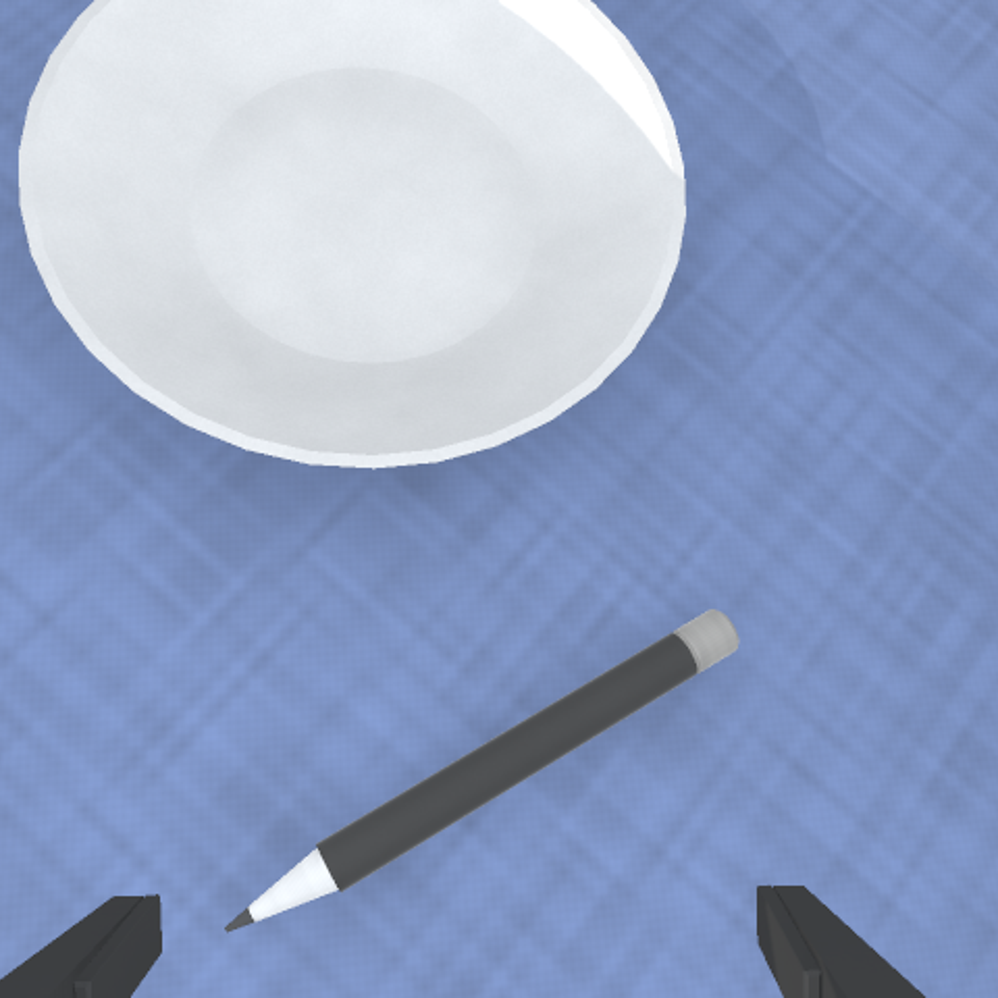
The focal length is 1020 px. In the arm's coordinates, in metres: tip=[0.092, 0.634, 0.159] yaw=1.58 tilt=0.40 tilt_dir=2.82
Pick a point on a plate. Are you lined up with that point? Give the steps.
Plate: pixel (354, 215)
Where the gripper would land: (433, 895)
Offset right in the image ≈ -0.023 m
Offset up in the image ≈ 0.162 m
Image right, in the arm's axes = (cos(yaw), sin(yaw)) = (cos(1.58), sin(1.58)) = (-0.009, 1.000)
Image up, in the arm's axes = (-sin(yaw), cos(yaw)) = (-1.000, -0.009)
Move = offset right × image right + offset up × image up = -0.023 × (-0.009, 1.000) + 0.162 × (-1.000, -0.009) = (-0.162, -0.024) m
Goal = tip + move = (0.092, 0.634) + (-0.162, -0.024) = (-0.070, 0.610) m
Length of the move = √((-0.162)² + (-0.024)²) = 0.164 m
Lined up (within 0.02 m)? 0.164 ≥ 0.02, so no
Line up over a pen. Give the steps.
Pen: pixel (497, 766)
Where the gripper would land: (433, 895)
Offset right in the image ≈ 0.012 m
Offset up in the image ≈ 0.026 m
Image right, in the arm's axes = (cos(yaw), sin(yaw)) = (cos(1.58), sin(1.58)) = (-0.009, 1.000)
Image up, in the arm's axes = (-sin(yaw), cos(yaw)) = (-1.000, -0.009)
Move = offset right × image right + offset up × image up = 0.012 × (-0.009, 1.000) + 0.026 × (-1.000, -0.009) = (-0.026, 0.012) m
Goal = tip + move = (0.092, 0.634) + (-0.026, 0.012) = (0.066, 0.646) m
Length of the move = √((-0.026)² + 0.012²) = 0.029 m
Lined up to begin with (within 0.02 m)? 0.029 ≥ 0.02, so no
